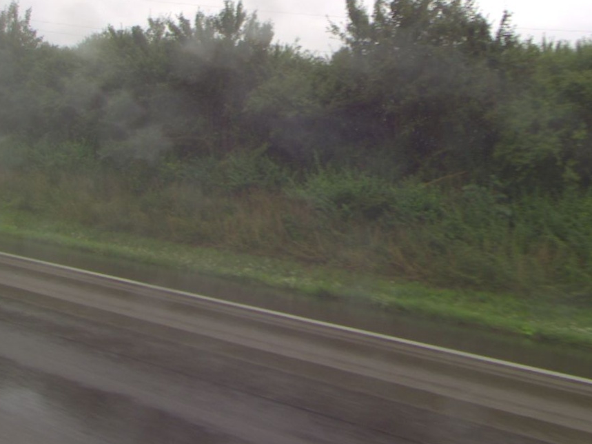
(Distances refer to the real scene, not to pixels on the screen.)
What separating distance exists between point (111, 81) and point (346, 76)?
9709mm

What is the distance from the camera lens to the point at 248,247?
762 inches

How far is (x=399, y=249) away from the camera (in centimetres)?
1757

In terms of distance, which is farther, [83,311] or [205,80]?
[205,80]

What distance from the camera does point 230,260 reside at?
61.8ft

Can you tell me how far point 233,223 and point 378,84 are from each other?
605 centimetres

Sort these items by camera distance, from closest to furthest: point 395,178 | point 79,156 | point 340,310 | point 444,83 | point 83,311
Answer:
point 83,311
point 340,310
point 444,83
point 395,178
point 79,156

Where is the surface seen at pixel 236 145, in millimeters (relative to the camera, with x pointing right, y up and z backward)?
(-2175, 2679, -24494)

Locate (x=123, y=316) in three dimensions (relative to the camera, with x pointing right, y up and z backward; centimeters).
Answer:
(-214, -113, -837)

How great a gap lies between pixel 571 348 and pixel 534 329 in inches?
26.7

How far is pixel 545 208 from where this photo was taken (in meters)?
17.6

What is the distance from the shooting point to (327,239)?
18.7 m

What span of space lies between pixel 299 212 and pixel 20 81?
16.7 metres

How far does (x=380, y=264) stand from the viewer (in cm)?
1749

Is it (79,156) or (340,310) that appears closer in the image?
(340,310)

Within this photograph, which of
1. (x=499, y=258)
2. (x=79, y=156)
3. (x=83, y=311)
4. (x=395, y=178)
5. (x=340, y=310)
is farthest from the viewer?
(x=79, y=156)

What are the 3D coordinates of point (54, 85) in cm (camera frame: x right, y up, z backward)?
(-1030, 559, -2840)

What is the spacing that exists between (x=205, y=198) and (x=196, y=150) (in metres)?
4.34

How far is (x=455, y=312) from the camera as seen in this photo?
13510 mm

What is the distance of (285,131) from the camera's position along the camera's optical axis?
23.3m

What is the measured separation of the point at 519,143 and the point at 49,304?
13695 mm

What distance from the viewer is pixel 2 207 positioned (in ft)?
79.3

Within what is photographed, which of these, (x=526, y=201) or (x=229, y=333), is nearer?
(x=229, y=333)
